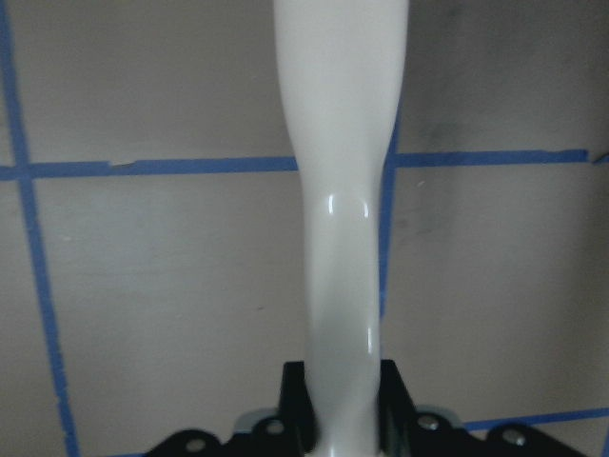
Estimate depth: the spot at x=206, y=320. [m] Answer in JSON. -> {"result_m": 0.334}
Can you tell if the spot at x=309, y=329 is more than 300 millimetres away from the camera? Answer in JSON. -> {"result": false}
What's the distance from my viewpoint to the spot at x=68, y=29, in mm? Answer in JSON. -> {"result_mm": 264}
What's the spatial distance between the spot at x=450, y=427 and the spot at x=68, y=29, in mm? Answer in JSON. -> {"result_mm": 292}
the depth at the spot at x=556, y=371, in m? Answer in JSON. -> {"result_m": 0.388}
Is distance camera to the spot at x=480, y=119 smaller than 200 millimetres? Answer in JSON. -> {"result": false}
